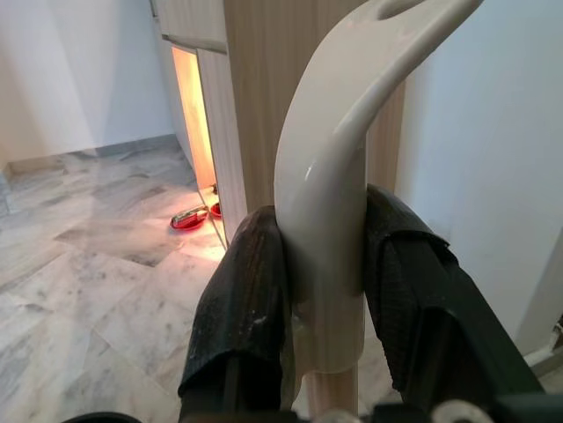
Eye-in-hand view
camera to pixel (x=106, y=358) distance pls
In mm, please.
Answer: 986 millimeters
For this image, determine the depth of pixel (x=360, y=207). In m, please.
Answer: 0.073 meters
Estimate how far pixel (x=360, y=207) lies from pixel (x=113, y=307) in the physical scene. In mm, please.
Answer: 1262 millimeters
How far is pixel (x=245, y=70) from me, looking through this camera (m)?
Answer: 0.725 meters
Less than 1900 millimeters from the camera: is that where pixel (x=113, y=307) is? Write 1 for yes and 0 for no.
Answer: 1
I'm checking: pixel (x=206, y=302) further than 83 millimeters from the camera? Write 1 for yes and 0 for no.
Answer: 0
